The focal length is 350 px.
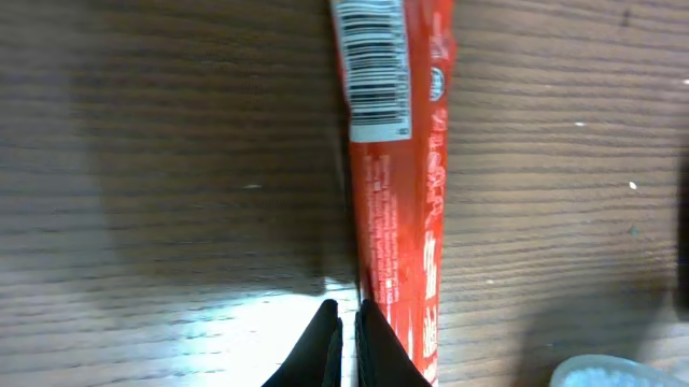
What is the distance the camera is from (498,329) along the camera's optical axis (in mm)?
129

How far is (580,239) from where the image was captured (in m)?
0.125

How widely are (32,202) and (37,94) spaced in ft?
0.079

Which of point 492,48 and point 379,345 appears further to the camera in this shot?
point 492,48

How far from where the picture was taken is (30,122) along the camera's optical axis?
72 millimetres

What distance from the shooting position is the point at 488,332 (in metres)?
0.128

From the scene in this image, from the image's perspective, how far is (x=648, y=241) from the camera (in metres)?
0.135

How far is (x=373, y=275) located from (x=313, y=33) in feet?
0.206

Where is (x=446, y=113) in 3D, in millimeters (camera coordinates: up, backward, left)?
(21, -92, -26)

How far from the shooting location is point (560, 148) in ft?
0.360

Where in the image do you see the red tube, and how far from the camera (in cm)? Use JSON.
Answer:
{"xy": [399, 214], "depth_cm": 9.0}

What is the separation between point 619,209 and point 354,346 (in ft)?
0.350

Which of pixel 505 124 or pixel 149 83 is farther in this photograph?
pixel 505 124

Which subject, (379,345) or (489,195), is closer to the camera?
(379,345)

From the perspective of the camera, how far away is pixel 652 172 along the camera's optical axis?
0.406 feet

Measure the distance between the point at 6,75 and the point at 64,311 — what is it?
0.182 ft

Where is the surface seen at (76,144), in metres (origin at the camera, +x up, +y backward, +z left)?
(0.011, -0.075, 0.059)

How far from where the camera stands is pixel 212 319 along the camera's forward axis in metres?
0.097
